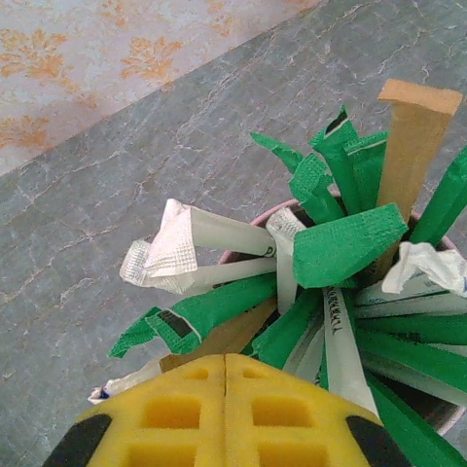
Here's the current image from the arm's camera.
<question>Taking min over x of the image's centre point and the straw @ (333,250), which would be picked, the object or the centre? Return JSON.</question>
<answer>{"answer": "the centre"}</answer>
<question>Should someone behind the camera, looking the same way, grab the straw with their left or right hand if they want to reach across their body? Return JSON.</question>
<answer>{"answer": "left"}</answer>
